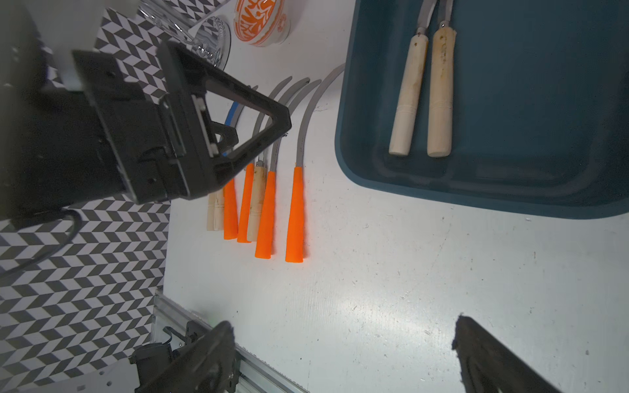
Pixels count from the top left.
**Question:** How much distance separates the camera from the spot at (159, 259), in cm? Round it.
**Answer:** That's 64 centimeters.

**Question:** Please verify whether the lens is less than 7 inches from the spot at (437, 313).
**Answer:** No

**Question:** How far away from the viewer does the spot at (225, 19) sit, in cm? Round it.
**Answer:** Close to 51 centimeters.

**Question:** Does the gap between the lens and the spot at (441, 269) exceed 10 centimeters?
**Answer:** Yes

